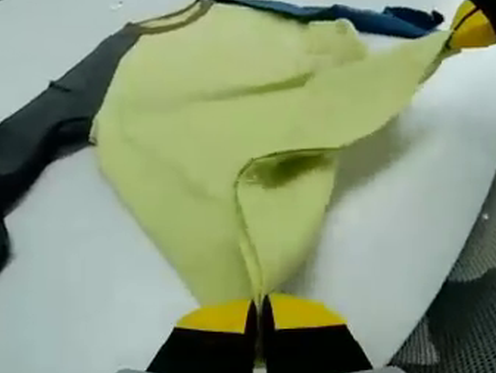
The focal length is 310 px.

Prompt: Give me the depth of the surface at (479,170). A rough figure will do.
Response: Around 234 millimetres

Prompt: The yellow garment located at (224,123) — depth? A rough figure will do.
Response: Around 261 millimetres

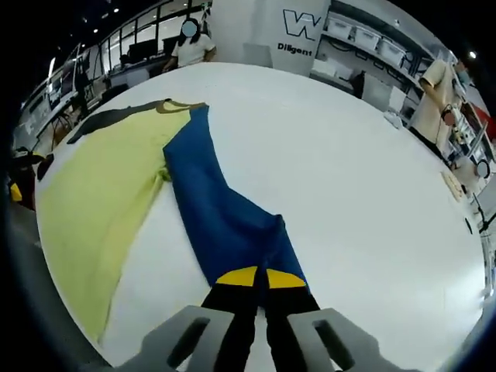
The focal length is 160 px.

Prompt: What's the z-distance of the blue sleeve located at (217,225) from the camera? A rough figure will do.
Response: Around 144 millimetres

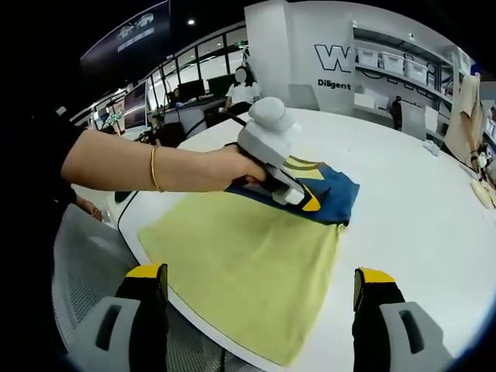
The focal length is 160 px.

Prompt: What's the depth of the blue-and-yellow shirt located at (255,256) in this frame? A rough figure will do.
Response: Around 243 millimetres

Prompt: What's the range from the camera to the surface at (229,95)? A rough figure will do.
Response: Around 1935 millimetres

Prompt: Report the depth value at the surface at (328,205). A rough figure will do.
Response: Around 295 millimetres

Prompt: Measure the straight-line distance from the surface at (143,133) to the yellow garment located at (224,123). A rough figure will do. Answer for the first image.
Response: Around 70 millimetres

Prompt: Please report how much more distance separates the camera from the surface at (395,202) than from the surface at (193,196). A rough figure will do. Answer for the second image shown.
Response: Around 63 millimetres

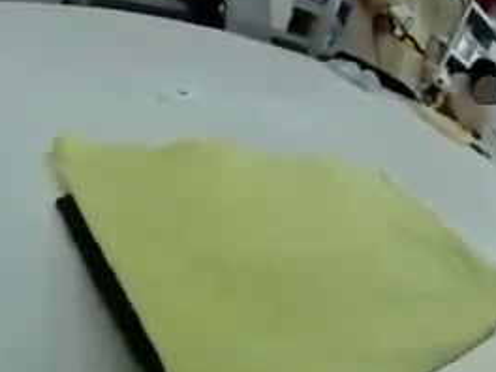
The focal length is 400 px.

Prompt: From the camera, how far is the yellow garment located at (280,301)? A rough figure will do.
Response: Around 188 millimetres

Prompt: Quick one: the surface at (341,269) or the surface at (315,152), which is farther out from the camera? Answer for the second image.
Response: The surface at (315,152)

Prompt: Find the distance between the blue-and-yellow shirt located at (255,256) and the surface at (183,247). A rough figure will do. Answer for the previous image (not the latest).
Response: Around 133 millimetres

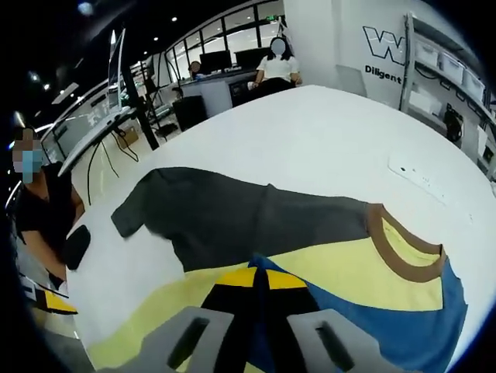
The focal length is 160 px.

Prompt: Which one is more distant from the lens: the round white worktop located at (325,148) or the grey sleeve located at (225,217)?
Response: The round white worktop

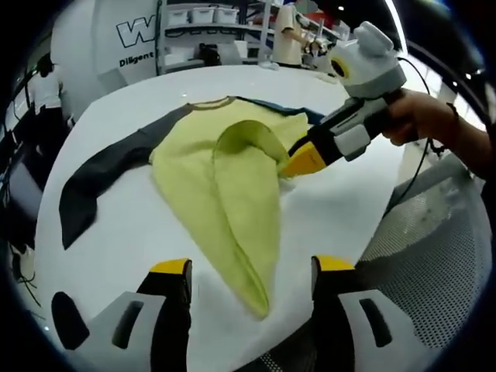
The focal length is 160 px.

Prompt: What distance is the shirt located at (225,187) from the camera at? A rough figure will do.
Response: Around 197 millimetres

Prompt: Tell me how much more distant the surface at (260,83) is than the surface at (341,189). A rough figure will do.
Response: Around 348 millimetres

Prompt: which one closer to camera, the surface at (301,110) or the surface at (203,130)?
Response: The surface at (203,130)

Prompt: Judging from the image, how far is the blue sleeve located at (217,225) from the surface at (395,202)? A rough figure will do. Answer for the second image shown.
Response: Around 290 millimetres

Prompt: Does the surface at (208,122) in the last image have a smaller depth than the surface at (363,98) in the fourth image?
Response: Yes

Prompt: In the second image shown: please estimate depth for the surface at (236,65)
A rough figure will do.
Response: Around 712 millimetres

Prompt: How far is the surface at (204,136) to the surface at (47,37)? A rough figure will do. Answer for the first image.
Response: Around 381 millimetres

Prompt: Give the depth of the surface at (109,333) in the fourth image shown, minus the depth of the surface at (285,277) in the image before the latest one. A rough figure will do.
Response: 52 millimetres

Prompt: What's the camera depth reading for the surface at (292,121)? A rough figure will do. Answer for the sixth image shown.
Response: Around 301 millimetres

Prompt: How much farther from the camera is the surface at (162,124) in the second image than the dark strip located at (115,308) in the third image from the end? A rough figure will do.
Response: 94 millimetres

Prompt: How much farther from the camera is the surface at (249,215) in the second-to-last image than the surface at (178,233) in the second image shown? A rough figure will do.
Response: 28 millimetres

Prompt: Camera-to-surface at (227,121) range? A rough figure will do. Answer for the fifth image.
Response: Around 386 millimetres

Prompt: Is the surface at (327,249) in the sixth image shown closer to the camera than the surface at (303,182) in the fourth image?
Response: Yes

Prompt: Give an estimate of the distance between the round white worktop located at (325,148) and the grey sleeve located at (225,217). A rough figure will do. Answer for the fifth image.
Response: Around 204 millimetres

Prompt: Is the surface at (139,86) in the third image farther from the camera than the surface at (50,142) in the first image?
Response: Yes

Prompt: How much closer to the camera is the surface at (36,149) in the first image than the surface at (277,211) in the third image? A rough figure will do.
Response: 75 millimetres

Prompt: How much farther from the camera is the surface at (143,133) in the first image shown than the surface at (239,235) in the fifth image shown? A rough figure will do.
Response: 95 millimetres

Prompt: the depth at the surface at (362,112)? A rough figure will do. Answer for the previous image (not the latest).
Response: Around 395 millimetres

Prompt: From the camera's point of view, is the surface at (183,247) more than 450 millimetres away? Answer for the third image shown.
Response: No

